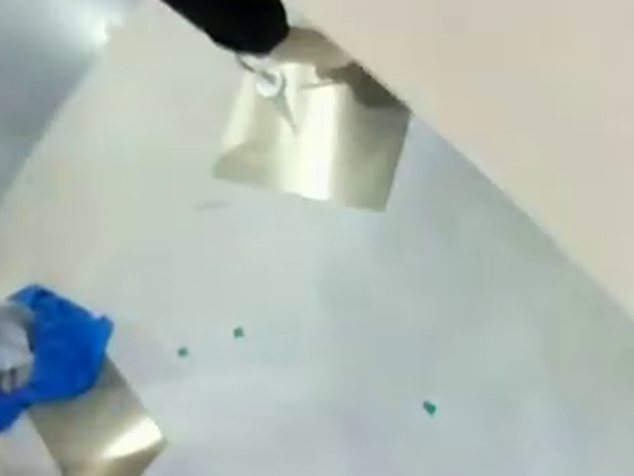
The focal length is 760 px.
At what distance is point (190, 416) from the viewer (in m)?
1.447

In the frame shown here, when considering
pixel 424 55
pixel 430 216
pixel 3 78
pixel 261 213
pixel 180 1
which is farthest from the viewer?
pixel 3 78

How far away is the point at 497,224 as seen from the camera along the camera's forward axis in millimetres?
1207

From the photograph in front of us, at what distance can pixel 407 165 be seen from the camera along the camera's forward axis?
1307 millimetres

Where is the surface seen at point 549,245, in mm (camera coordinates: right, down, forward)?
(366, 6, 1157)

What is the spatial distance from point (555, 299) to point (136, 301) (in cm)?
87.7

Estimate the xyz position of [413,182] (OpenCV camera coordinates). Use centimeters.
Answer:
(16.6, -9.7, 129.5)

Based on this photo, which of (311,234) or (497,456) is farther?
(311,234)

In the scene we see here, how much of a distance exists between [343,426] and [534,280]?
414mm

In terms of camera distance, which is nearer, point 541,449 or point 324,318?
point 541,449

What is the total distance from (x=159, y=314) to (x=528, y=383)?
2.542 feet

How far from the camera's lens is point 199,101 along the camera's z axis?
62.55 inches

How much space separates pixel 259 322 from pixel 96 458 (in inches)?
20.40

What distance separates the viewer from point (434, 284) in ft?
4.071

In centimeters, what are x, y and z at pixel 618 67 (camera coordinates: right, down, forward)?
(12.8, -7.6, 30.5)

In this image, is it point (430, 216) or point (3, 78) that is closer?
point (430, 216)

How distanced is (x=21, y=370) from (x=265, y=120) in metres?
0.766

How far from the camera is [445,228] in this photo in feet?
4.107

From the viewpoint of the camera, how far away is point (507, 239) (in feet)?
3.910

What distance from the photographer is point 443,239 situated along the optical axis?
1.248 m

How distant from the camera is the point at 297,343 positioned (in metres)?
1.353

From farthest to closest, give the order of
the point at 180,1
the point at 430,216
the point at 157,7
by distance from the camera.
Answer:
the point at 157,7 > the point at 430,216 > the point at 180,1

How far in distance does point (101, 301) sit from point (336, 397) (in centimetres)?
63.5
